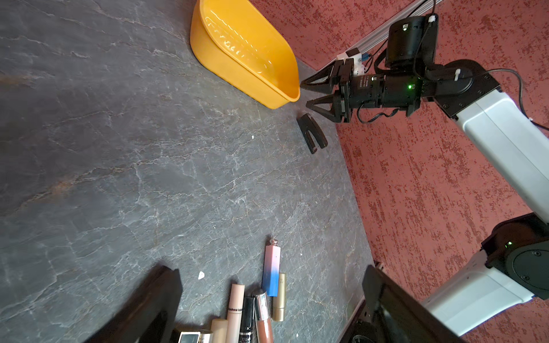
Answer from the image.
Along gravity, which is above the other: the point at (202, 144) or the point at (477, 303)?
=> The point at (477, 303) is higher.
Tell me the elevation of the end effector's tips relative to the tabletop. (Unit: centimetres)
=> I'd estimate 18.7cm.
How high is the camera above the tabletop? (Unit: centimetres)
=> The camera is at 26.2cm.
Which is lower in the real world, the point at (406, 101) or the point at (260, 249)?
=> It's the point at (260, 249).
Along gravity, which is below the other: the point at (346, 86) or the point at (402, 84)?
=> It's the point at (346, 86).
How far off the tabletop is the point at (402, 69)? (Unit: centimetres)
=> Its height is 25.4cm.
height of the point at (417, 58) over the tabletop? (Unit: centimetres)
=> It's 27.6cm up.
